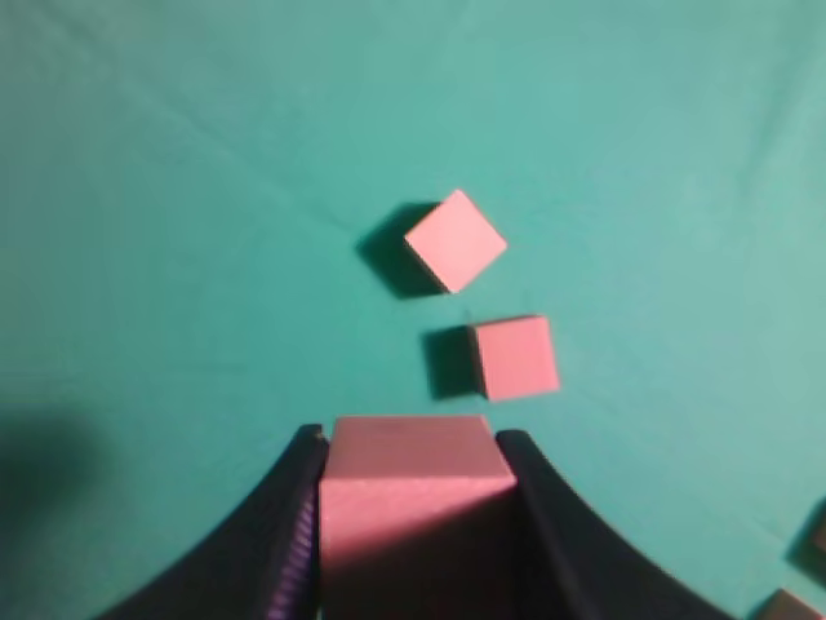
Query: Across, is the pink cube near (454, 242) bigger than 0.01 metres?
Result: Yep.
